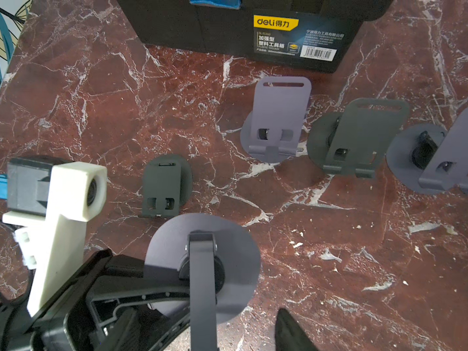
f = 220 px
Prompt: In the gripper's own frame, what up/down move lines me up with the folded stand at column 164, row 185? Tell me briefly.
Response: You'd move 4.7 cm down.

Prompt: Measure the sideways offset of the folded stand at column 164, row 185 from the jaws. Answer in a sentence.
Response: Measured left/right from the fingertips, the folded stand at column 164, row 185 sits 6.1 cm to the left.

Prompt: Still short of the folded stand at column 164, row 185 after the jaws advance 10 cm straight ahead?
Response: Yes.

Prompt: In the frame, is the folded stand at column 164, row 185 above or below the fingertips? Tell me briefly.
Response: The folded stand at column 164, row 185 appears above the fingertips in the frame.

